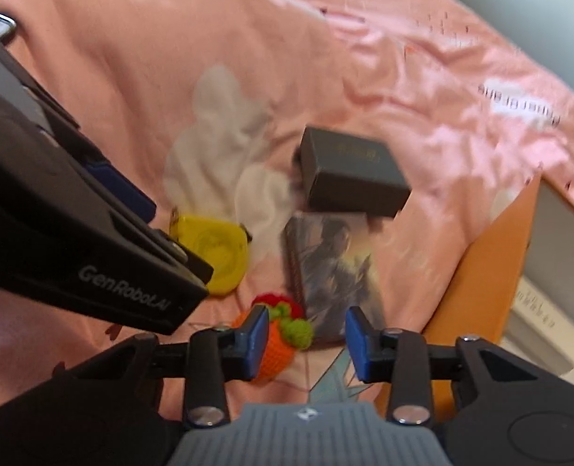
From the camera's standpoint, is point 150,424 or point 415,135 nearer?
point 150,424

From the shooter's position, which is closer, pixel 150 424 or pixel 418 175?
pixel 150 424

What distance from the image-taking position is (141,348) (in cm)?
8.2

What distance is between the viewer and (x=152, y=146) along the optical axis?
0.211 meters

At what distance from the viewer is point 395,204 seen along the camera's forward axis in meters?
0.255

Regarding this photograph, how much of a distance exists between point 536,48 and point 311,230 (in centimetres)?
189.2

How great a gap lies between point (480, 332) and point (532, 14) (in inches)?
76.63

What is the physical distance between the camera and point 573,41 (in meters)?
1.118

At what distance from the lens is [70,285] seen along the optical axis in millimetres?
61

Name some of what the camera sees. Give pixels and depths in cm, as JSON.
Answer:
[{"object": "crochet toy", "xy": [279, 333], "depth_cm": 19.9}, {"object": "pink bedspread", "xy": [128, 80], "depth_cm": 18.8}]

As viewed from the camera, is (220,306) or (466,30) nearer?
(220,306)

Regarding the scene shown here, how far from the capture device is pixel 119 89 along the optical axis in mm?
187

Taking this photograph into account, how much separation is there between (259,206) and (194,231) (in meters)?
0.066

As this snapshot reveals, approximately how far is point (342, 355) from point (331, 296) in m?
0.043

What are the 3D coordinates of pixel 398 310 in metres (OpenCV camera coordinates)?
(0.082, 0.057, 0.246)

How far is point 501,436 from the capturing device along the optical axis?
0.045 metres

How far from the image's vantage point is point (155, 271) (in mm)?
82

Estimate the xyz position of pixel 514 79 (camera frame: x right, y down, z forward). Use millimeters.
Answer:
(447, -308, 541)
